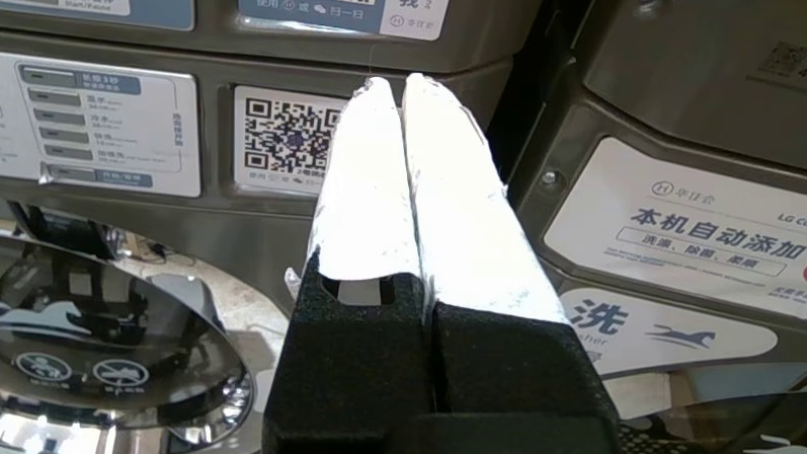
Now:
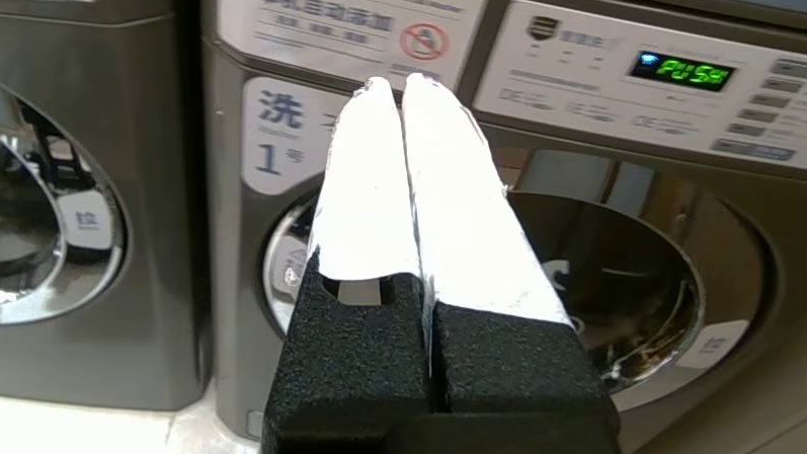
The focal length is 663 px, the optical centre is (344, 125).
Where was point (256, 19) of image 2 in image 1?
[616, 237]
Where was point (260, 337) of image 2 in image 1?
out of view
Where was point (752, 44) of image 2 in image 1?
out of view
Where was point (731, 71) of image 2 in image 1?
out of view
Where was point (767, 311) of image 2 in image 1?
out of view
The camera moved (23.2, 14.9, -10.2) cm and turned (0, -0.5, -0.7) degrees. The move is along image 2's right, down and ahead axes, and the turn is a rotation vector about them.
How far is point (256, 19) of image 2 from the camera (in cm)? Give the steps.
Match in image 1: (616, 237)
Lens distortion: small
Without the rotation = (616, 237) rotated by (0, 0.5, 0.7) degrees = (621, 241)
Disparity in x = 621 - 256 = 365 px
Pixels from centre = 621 - 344 = 277 px
Depth = (focal length * move right - pixels from centre * move ahead) / disparity = (663 * 23.2 - 277 * (-10.2)) / 365 = (15381.6 - (-2825.4)) / 365 = 18207 / 365 = 49.9 cm
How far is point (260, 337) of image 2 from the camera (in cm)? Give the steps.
Match in image 1: out of view, so can't triangulate
Depth by eye ~ 85.8 cm
